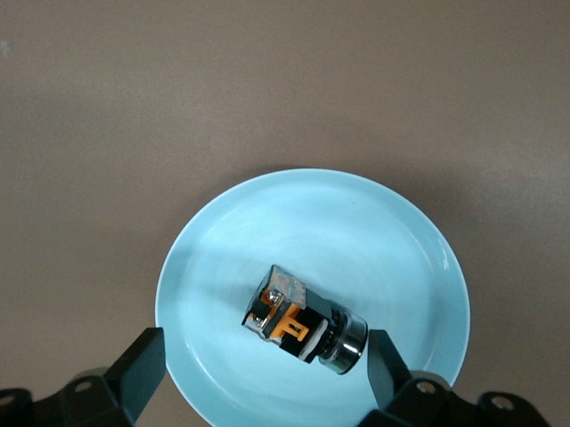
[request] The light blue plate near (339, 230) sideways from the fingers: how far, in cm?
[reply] Close to 4.1 cm to the right.
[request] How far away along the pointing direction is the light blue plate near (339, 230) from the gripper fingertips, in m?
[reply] The light blue plate near (339, 230): 0.048 m.
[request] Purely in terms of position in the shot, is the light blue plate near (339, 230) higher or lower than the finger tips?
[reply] The light blue plate near (339, 230) is higher in the shot.
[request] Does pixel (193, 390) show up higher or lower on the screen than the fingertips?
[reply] In the shot, pixel (193, 390) appears lower than the fingertips.
